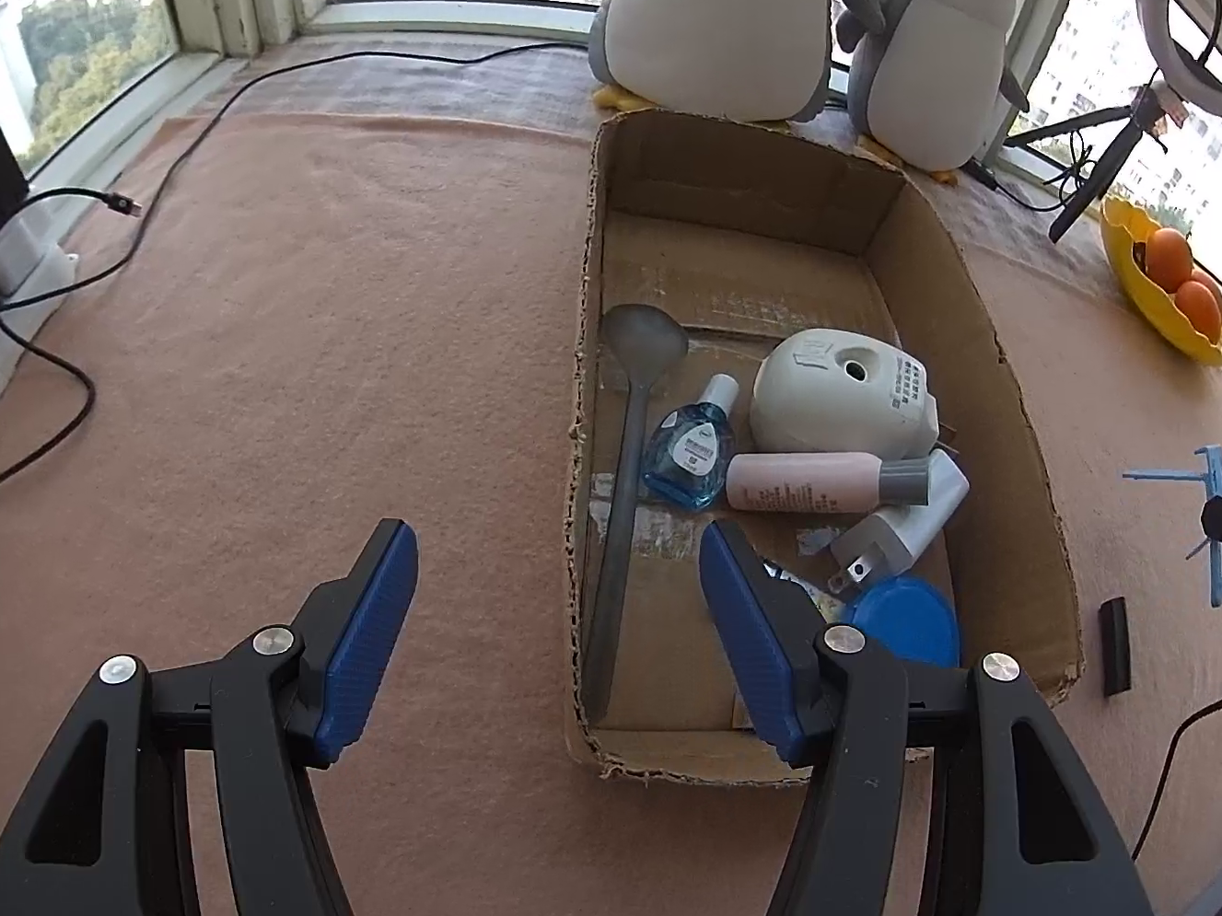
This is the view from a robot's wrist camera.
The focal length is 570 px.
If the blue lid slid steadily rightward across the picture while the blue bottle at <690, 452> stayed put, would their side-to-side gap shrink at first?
No
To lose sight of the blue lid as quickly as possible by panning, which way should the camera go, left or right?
Left
